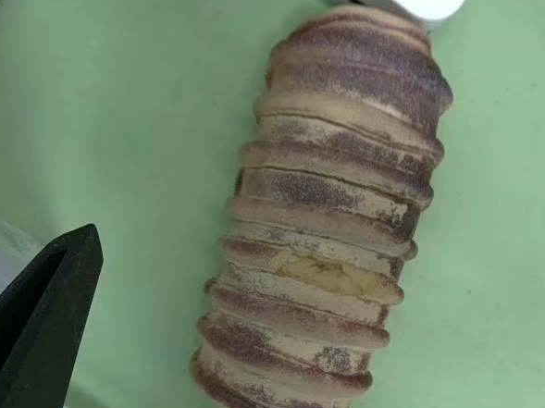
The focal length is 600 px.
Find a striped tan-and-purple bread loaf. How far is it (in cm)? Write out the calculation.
Position in the image: (330, 199)
Edge pixels: (234, 195), (416, 249)
Size in pixels = sqrt((416 - 234)**2 + (249 - 195)**2) = 190 px
Real size ~ 6.5 cm
Depth = focal length * real size / size in pixels = 600 * 6.5 / 190 = 20.5 cm
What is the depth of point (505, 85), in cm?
23.6
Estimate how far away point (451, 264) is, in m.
0.23
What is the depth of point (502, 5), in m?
0.24
